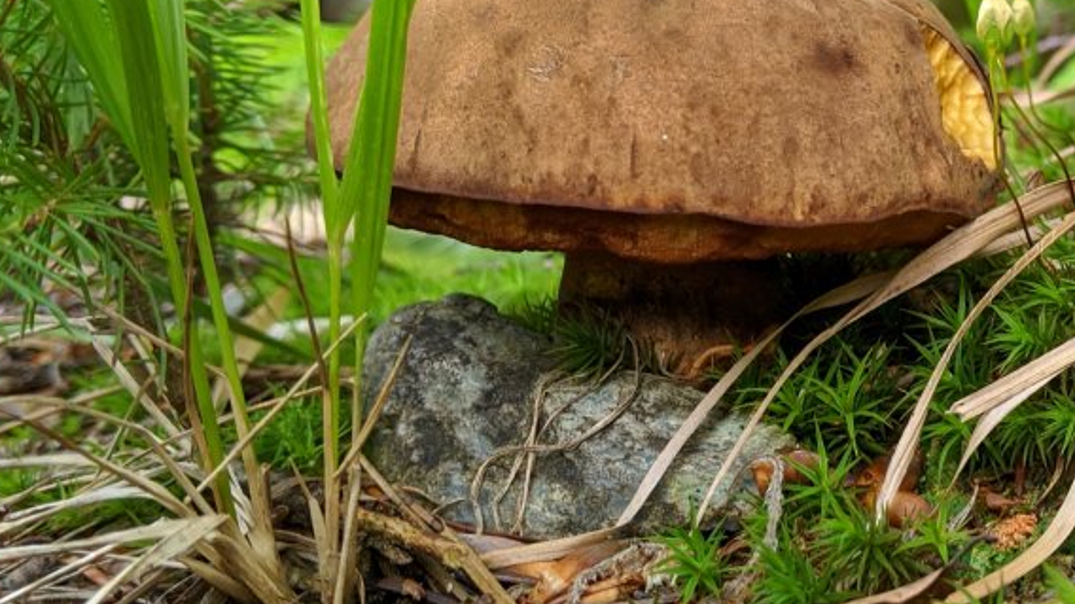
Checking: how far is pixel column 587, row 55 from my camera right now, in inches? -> ~9.3 inches
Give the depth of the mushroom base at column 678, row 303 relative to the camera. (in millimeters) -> ~273 millimeters
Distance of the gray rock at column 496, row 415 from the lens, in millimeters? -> ~259 millimeters
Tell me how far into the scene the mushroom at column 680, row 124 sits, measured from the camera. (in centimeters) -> ~23.0 centimeters
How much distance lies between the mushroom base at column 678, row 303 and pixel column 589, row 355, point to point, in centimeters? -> ~1.9 centimeters
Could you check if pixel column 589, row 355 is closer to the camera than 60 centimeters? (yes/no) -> yes
